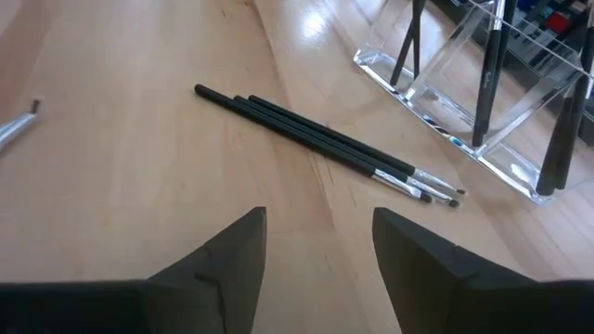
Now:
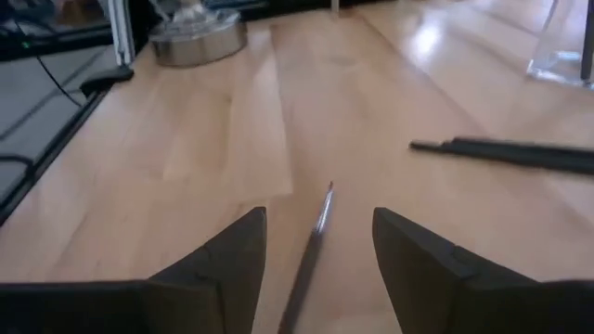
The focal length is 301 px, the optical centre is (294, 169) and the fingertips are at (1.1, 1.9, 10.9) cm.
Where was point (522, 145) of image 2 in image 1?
[310, 123]
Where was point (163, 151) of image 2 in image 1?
out of view
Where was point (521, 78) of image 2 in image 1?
[348, 62]
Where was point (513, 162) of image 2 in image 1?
[293, 140]
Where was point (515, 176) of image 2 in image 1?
[291, 155]
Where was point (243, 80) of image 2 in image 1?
out of view
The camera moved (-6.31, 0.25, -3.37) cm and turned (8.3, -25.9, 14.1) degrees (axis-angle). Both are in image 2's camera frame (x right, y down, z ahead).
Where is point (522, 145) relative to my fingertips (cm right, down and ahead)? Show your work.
In image 1: (310, 123)
Lens distortion: small
Corrected for the turn = (310, 123) rotated by (-8.3, 25.9, -14.1) degrees = (449, 143)
Parallax in x = 449 - 522 = -73 px
Pixels from centre = 449 - 294 = 155 px
Depth = (focal length * move right - pixels from centre * move ahead) / parallax = (301 * (-6.31) - 155 * (-3.37)) / (-73) = (-1899.31 - (-522.35)) / (-73) = -1376.96 / (-73) = 18.9 cm
Right of the camera: about 14.5 cm
Down from the camera: about -1.5 cm
From the fingertips = (right, down, depth) - fingertips = (14.5, -1.5, 18.9) - (1.1, 1.9, 10.9) = (13.4, -3.4, 8.0) cm
Is that point where the fingertips would close? no
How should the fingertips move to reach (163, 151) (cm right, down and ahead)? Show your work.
In image 1: out of view, so can't triangulate
Estimated depth: about 24.1 cm
Right of the camera = (x - centre x) * depth / focal length = (163 - 294) * 24.1 / 301 = -10.5 cm
Down from the camera = (y - centre y) * depth / focal length = (151 - 169) * 24.1 / 301 = -1.4 cm
From the fingertips = (right, down, depth) - fingertips = (-10.5, -1.4, 24.1) - (1.1, 1.9, 10.9) = (-11.6, -3.3, 13.2) cm
Is that point where the fingertips would close? no
